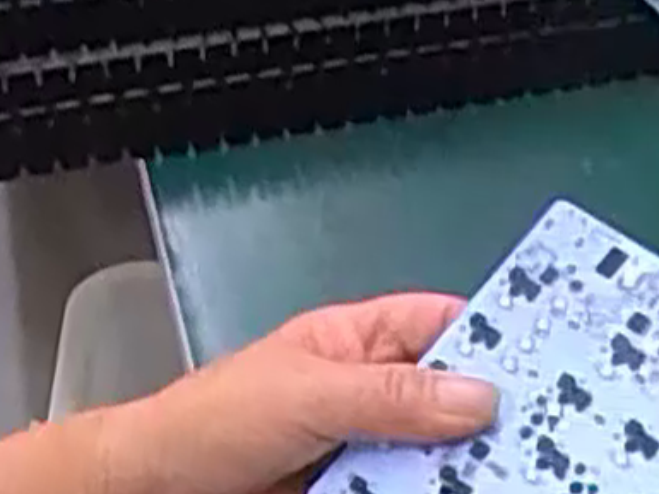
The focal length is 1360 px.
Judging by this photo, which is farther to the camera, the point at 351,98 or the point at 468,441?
the point at 351,98

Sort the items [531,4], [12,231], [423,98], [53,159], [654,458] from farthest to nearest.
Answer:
[12,231]
[531,4]
[423,98]
[53,159]
[654,458]

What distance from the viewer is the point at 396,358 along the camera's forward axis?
414mm

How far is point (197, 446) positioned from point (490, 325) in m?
0.10

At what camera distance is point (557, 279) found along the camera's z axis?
41.3 cm

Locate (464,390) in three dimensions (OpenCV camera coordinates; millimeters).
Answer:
(39, 42, 397)

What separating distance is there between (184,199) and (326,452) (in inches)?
8.81

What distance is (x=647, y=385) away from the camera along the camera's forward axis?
392 mm

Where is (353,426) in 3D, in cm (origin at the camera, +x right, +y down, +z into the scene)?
(0.7, 5.2, 39.5)

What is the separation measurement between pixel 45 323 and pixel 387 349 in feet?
4.16

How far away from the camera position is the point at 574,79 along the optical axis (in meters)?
0.67

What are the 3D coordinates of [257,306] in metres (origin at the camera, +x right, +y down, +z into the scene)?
(-0.033, 0.027, 0.623)

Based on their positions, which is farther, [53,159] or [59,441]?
[53,159]

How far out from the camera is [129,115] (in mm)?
591

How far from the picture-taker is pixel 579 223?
0.42 meters

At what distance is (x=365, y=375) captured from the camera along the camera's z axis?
15.82 inches

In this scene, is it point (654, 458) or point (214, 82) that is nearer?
point (654, 458)

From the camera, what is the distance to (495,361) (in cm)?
40.9

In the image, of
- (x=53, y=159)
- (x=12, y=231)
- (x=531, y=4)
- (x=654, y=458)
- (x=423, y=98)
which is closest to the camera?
(x=654, y=458)

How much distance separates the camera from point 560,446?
1.281 feet

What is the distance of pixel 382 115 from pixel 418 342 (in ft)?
0.79

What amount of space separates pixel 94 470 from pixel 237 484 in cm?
4.3

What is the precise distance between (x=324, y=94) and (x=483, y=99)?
77 millimetres
